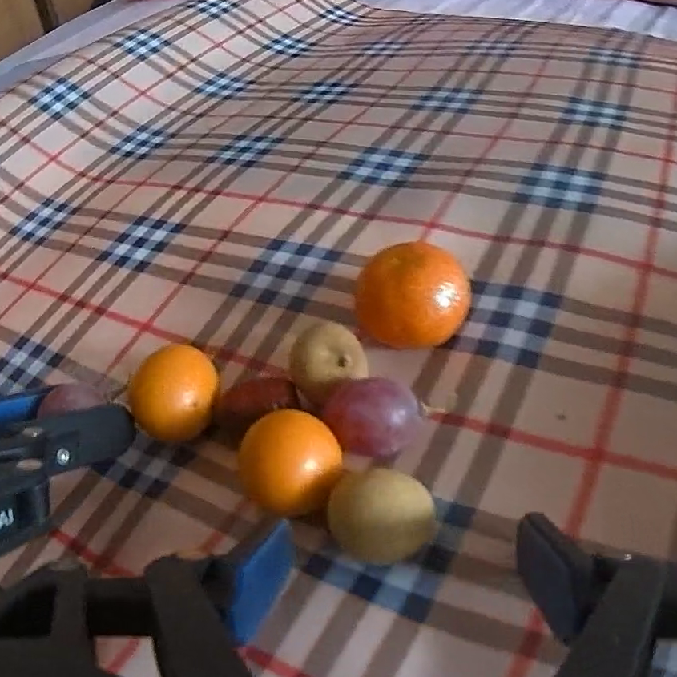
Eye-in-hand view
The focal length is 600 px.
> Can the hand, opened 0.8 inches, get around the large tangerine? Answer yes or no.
no
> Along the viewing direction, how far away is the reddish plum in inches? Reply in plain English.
I'd estimate 7.1 inches.
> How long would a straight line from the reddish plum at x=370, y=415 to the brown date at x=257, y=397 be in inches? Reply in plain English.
Roughly 1.7 inches in a straight line.
